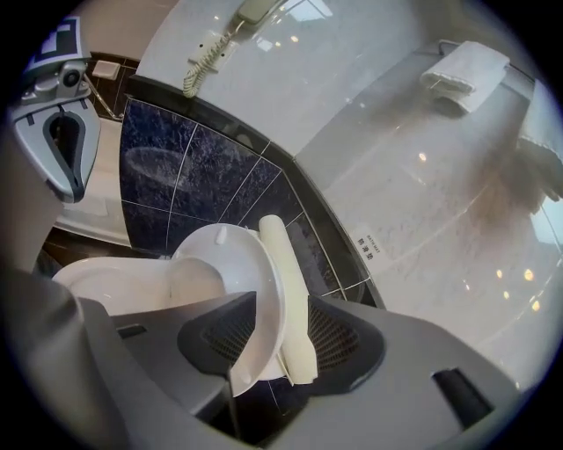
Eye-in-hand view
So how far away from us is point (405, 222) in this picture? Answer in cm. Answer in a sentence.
Point (405, 222) has a depth from the camera of 19.6 centimeters.
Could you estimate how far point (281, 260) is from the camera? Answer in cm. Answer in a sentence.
The range from the camera to point (281, 260) is 32.1 centimeters.
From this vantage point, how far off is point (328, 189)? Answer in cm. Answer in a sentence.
The range from the camera to point (328, 189) is 33.6 centimeters.
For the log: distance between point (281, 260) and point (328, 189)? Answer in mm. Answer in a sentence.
The distance from point (281, 260) to point (328, 189) is 224 millimeters.
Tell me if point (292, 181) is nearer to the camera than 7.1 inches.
no
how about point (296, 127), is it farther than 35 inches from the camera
no
